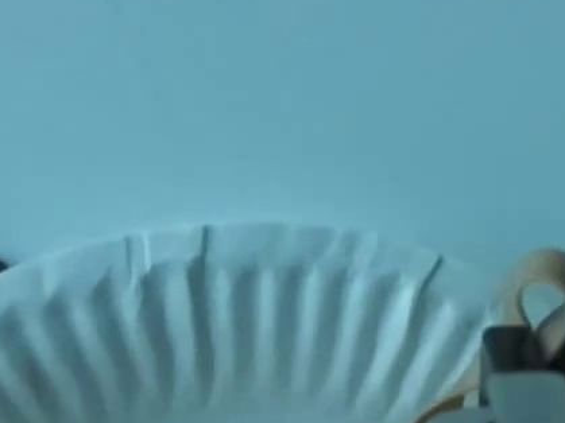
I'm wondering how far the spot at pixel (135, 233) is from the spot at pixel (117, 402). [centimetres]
3.6
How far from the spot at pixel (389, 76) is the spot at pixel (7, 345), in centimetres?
9.7
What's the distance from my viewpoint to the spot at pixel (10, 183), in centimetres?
21.2
